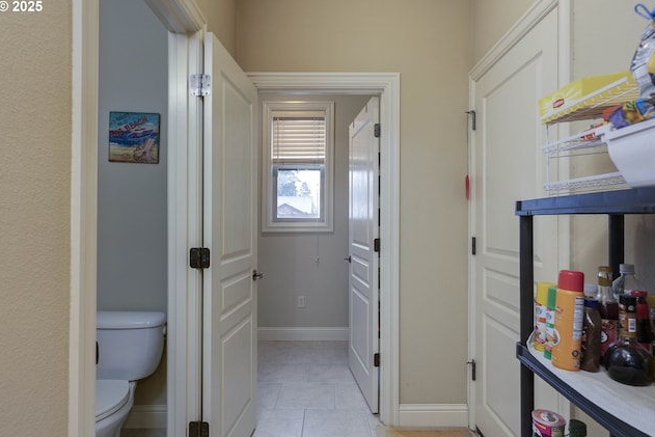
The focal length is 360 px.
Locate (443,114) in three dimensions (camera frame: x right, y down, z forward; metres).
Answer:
(0.71, -0.63, 2.18)

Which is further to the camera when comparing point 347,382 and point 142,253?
point 347,382

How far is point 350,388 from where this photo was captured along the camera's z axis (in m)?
2.63

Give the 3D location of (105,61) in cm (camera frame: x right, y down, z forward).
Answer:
(-132, -93, 212)

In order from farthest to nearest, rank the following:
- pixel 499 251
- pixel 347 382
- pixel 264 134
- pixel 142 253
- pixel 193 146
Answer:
pixel 264 134 > pixel 347 382 > pixel 142 253 > pixel 499 251 > pixel 193 146

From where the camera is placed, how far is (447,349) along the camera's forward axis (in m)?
2.15

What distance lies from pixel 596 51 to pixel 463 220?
1.15 m

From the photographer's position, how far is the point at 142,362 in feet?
6.42

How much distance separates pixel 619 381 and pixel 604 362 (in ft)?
0.20

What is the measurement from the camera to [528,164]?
1.53m

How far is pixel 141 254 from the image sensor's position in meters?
2.12

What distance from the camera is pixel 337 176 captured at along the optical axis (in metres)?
3.71

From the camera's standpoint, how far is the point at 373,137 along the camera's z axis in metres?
2.34

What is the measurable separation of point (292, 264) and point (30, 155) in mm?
3013

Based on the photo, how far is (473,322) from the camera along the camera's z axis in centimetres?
209

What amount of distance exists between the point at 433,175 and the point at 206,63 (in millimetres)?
1395

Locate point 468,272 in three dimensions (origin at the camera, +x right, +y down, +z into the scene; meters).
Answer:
(0.85, 0.33, 2.15)

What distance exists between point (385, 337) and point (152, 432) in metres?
1.49

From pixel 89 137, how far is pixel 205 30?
99cm

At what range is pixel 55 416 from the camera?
0.80 metres

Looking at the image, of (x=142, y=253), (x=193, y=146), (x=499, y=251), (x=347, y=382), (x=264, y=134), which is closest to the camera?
(x=193, y=146)

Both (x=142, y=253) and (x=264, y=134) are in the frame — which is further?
(x=264, y=134)

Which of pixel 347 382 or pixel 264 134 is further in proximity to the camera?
pixel 264 134
